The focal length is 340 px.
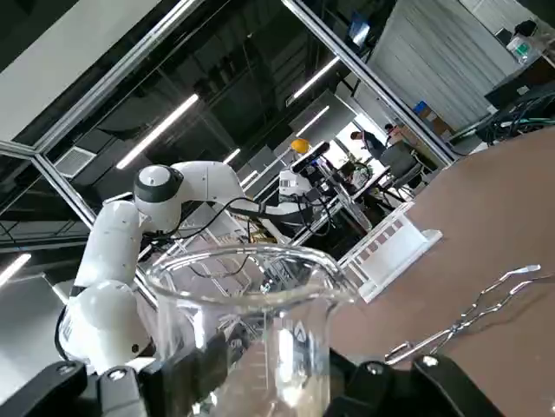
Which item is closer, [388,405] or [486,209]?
[388,405]

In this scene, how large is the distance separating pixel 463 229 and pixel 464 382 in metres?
0.643

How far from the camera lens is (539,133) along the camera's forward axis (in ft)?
2.543

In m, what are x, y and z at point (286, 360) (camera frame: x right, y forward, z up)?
(0.003, 0.112, -0.051)

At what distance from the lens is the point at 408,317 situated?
530 mm

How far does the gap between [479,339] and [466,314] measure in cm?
5.1

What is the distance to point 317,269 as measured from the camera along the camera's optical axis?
0.461ft

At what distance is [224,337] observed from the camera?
11.1 cm

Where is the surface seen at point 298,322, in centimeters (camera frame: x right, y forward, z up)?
(0.7, 11.2, -3.8)

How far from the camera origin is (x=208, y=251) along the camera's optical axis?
14.9 centimetres

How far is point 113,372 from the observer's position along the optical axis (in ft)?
0.322

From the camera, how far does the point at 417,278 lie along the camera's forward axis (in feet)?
2.051

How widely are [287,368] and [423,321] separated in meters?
0.441

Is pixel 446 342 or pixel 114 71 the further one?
pixel 114 71

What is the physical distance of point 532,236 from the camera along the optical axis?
1.485ft

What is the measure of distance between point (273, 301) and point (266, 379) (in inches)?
1.02

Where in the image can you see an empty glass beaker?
(246, 295)

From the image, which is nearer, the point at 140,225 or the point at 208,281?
the point at 208,281
